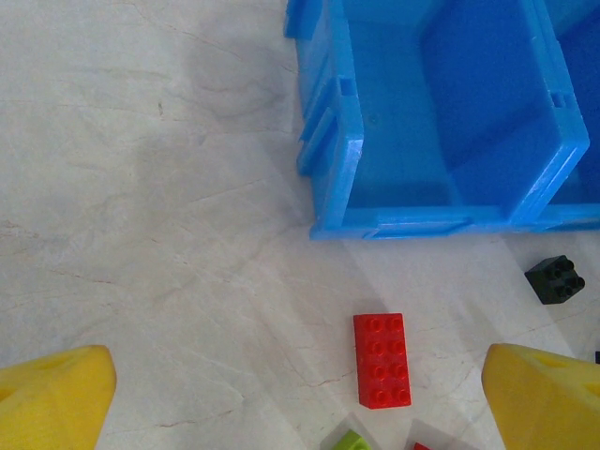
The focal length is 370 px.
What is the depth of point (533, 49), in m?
0.241
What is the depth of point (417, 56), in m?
0.363
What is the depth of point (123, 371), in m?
0.239
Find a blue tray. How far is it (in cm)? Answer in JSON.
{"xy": [403, 223], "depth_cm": 25.2}
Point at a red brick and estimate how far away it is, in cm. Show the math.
Position in the image: (380, 361)
Edge pixels: (378, 313), (385, 408)
Size in pixels = sqrt((385 - 378)^2 + (408 - 313)^2) = 95 px
Real size ≈ 6.4 cm
Distance = focal length * real size / size in pixels = 370 * 6.4 / 95 = 24.9 cm
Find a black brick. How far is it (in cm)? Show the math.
Position in the image: (555, 279)
Edge pixels: (542, 260), (567, 299)
Size in pixels = sqrt((567 - 542)^2 + (299 - 260)^2) = 46 px
Real size ≈ 3.7 cm
Distance = focal length * real size / size in pixels = 370 * 3.7 / 46 = 29.8 cm
